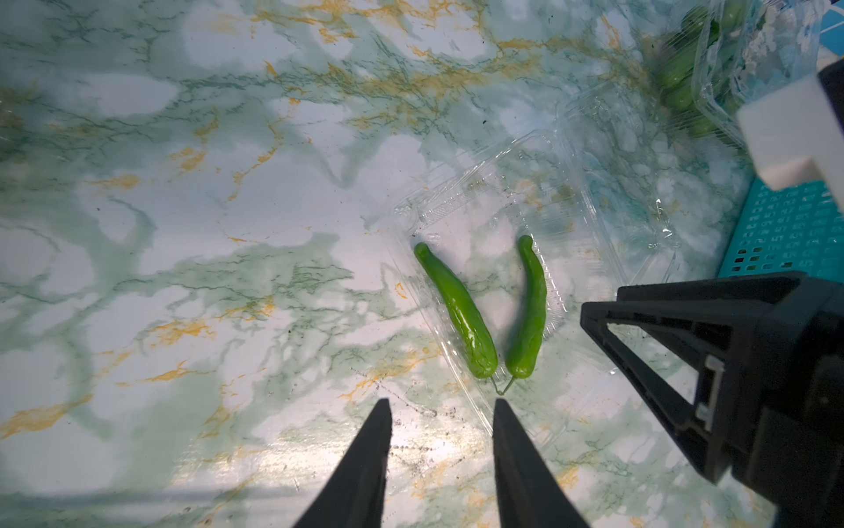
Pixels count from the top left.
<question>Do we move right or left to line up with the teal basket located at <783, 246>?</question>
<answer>right</answer>
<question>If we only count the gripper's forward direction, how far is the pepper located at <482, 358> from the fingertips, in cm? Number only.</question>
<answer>9.3</answer>
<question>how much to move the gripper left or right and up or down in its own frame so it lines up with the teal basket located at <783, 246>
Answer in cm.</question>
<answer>32.8 to the right, 3.6 down</answer>
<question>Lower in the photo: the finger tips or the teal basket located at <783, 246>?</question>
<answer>the finger tips</answer>
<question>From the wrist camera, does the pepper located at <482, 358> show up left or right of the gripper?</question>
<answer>right</answer>
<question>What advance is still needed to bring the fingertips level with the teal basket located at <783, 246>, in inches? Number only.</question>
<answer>7.3</answer>
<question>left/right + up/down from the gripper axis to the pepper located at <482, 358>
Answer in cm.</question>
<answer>3.3 to the right, 7.3 down</answer>
